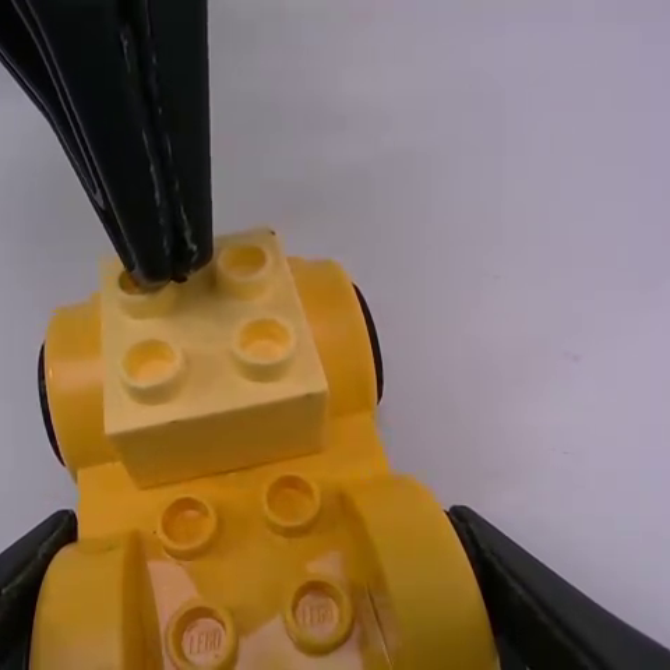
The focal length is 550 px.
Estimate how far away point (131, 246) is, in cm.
7.7
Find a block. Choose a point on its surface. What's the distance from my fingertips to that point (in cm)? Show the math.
Where the fingertips would meet: at (265, 542), depth ≈ 9.5 cm
Block: at (218, 384), depth ≈ 8.0 cm
Ahead = object depth − fingertip depth = 8.0 − 9.5 = -1.5 cm
Right of the fingertips ≈ -0.7 cm
Down from the fingertips ≈ -2.9 cm
Distance = √(ahead² + right² + down²) = √((-1.5)² + (-0.7)² + (-2.9)²) = 3.3 cm
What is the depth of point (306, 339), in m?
0.08
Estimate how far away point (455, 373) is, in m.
0.12
